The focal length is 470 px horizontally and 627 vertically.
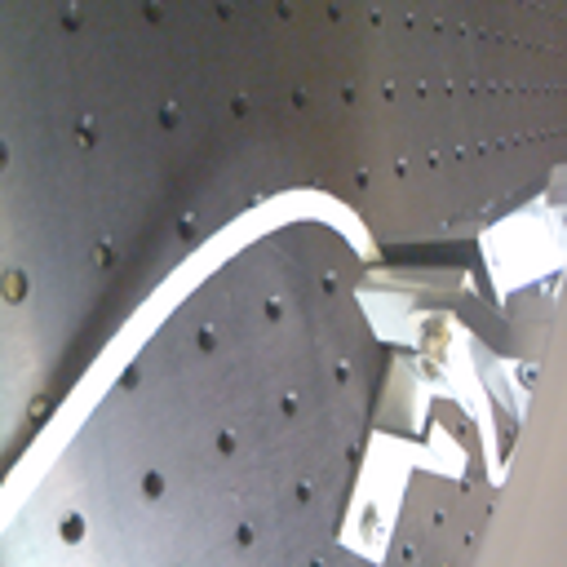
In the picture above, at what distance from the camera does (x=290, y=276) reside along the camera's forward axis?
152 millimetres

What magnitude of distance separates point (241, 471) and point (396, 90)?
132 millimetres

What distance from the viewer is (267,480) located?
0.14 metres

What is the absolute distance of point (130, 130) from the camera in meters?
0.12

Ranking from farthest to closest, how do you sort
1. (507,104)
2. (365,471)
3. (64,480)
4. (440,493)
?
(507,104)
(440,493)
(365,471)
(64,480)

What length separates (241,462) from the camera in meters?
0.14

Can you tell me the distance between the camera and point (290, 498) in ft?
0.49

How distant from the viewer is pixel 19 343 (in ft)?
0.34

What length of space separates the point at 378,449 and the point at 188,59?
12.5 cm

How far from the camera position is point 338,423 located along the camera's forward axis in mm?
164

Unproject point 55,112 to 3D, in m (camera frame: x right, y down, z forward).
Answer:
(-0.058, -0.033, 0.108)

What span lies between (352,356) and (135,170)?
9.2cm

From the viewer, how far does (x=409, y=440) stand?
0.16 metres

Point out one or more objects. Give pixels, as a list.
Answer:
- cable (223, 254)

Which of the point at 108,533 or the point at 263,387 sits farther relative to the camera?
the point at 263,387

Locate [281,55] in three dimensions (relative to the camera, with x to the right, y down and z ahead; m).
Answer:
(0.001, -0.058, 0.152)

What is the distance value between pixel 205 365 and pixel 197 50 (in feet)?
0.23

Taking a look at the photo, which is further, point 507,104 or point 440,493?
point 507,104
